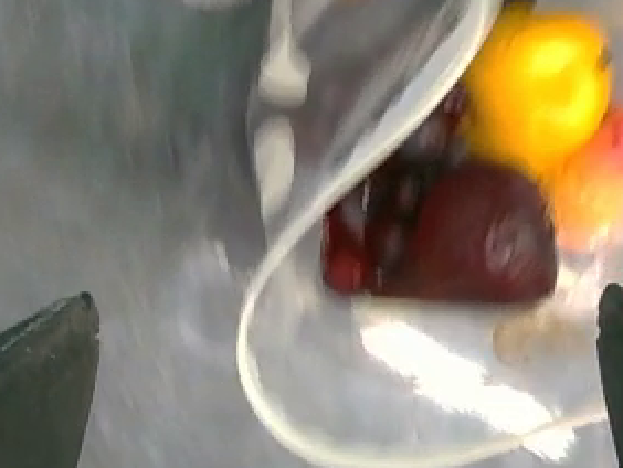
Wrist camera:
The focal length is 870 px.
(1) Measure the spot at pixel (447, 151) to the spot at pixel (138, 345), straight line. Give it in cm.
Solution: 14.1
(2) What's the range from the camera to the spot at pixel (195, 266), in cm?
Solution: 35.2
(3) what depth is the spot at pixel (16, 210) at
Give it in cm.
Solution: 33.6
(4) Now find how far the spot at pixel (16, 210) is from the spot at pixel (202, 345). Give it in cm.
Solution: 8.8
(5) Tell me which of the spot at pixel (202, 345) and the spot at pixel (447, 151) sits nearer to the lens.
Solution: spot at pixel (447, 151)
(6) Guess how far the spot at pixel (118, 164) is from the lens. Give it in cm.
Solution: 34.8
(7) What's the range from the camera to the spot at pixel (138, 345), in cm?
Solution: 34.2
